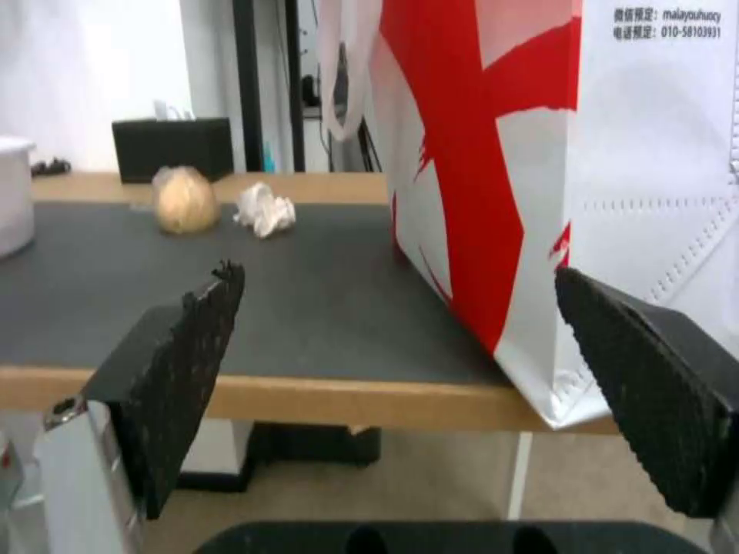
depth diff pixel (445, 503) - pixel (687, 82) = 99.5 cm.
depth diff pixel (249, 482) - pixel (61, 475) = 117.3 cm.
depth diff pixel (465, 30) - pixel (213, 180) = -58.4 cm.
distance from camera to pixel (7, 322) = 31.9 cm.
